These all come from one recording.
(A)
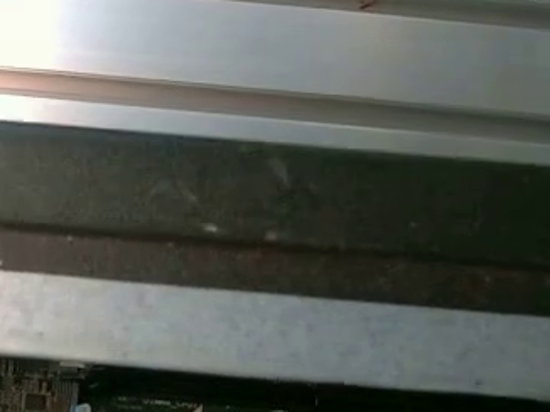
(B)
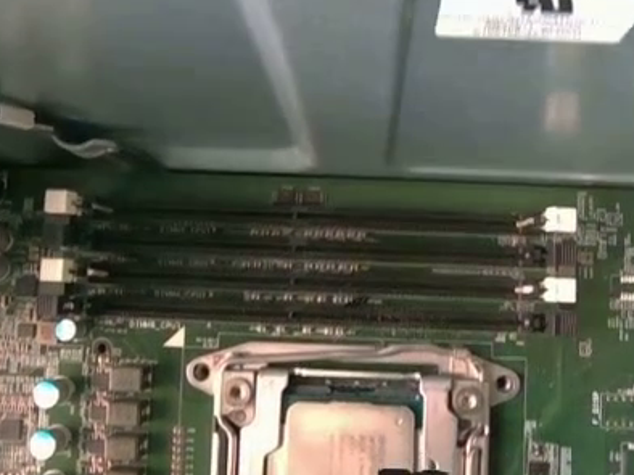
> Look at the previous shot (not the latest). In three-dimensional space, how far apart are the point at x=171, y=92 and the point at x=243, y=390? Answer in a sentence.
The actual distance between the point at x=171, y=92 and the point at x=243, y=390 is close to 10.3 cm.
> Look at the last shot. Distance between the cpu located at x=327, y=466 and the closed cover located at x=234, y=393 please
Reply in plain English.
Straight-line distance, the cpu located at x=327, y=466 to the closed cover located at x=234, y=393: 3.5 cm.
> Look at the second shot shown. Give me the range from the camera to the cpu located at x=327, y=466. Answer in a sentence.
The distance between the lens and the cpu located at x=327, y=466 is 18.7 cm.
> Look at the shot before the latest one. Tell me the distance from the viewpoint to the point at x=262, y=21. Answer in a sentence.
From where the picture was taken, the point at x=262, y=21 is about 23.2 cm away.
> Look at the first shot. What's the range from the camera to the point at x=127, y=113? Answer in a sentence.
The point at x=127, y=113 has a depth from the camera of 22.9 cm.
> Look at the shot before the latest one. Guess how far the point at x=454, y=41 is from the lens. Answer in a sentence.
The camera sees the point at x=454, y=41 at a depth of 23.1 cm.
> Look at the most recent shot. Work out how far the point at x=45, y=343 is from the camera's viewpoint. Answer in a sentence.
The camera sees the point at x=45, y=343 at a depth of 20.6 cm.
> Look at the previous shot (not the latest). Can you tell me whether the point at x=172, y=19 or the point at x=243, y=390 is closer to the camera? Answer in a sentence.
From the camera's viewpoint, the closer of the point at x=172, y=19 and the point at x=243, y=390 is the point at x=243, y=390.
